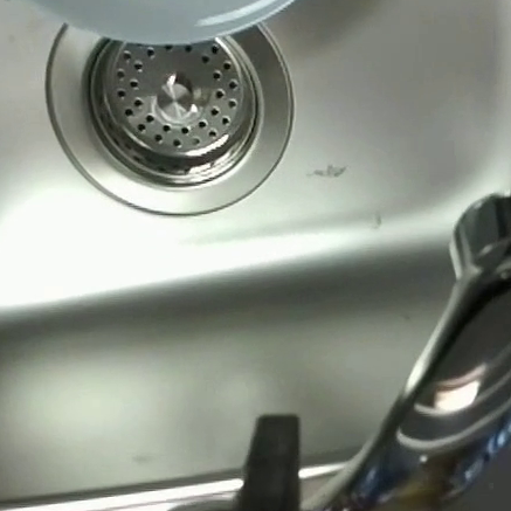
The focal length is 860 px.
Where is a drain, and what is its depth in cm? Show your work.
Position in the image: (170, 111)
Opposite edges: (53, 121), (290, 121)
Size in the image = 290 - 53 = 237 px
Physical size ~ 12.3 cm
Distance = focal length * physical size / size in the image = 860 * 12.3 / 237 = 44.6 cm
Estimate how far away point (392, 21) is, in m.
0.435
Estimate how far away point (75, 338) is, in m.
0.483
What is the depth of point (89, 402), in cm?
44.3
